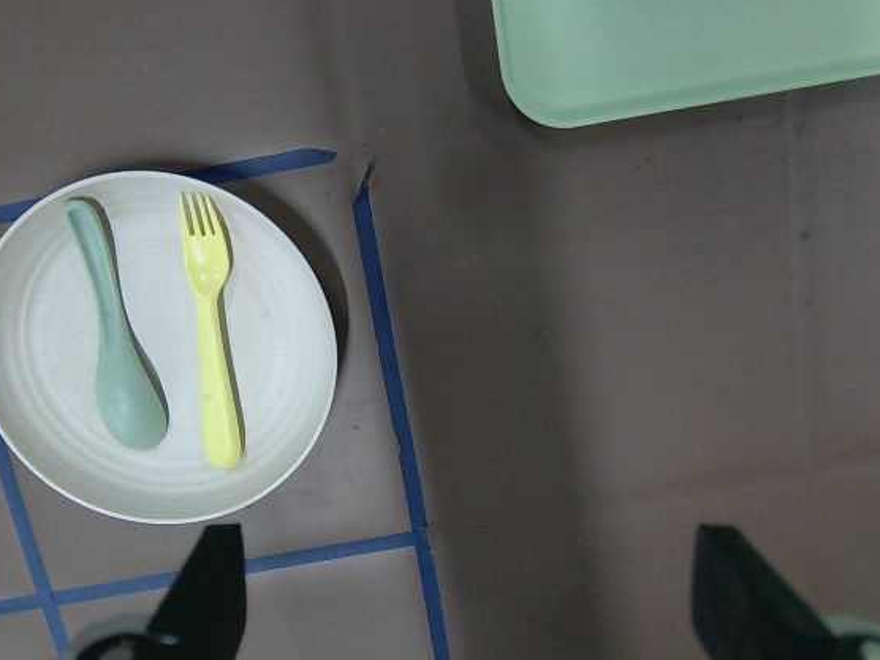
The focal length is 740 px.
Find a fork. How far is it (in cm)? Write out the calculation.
Position in the image: (206, 249)
Edge pixels: (201, 193), (227, 468)
Span in the image = √((227 - 201)² + (468 - 193)²) = 276 px
True span ≈ 16.1 cm
Depth = focal length × true span / span in the image = 740 × 16.1 / 276 = 43.2 cm
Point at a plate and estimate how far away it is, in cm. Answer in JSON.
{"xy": [34, 328], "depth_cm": 42.6}
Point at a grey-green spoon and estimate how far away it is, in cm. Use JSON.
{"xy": [132, 404], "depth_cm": 42.9}
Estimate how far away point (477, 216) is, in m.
0.42
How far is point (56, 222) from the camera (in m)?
0.40
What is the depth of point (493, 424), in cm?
45.3
